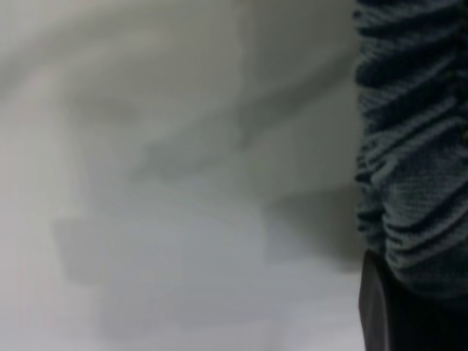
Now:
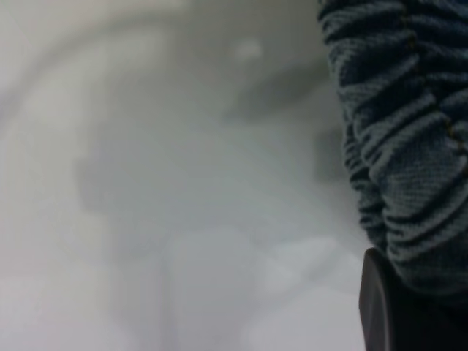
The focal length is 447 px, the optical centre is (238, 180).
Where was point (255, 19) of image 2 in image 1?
out of view
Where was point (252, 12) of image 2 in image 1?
out of view
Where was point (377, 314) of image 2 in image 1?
on the gripper
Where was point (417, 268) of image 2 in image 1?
on the gripper
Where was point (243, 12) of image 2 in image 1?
out of view
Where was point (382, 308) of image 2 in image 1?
on the gripper
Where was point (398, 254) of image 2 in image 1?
on the gripper
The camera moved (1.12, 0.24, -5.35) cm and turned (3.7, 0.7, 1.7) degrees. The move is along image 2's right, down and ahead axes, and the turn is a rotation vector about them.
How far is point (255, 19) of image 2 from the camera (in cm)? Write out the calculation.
In image 1: out of view, so can't triangulate
Estimated depth ~ 19.4 cm
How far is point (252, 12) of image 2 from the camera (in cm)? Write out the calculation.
In image 1: out of view, so can't triangulate
Estimated depth ~ 19.3 cm
